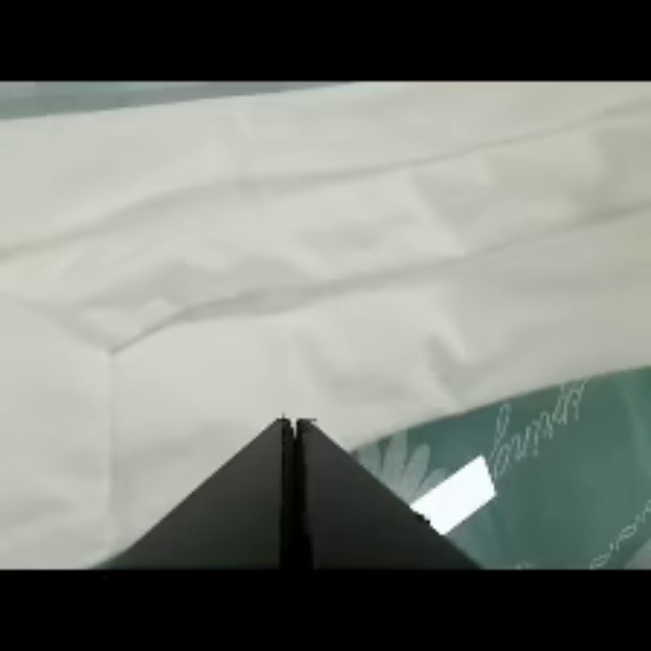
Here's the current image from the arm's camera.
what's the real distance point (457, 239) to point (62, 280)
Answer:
~0.228 metres
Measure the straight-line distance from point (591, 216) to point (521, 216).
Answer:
Best guess: 0.072 metres.
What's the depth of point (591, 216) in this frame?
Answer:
0.478 metres or so.
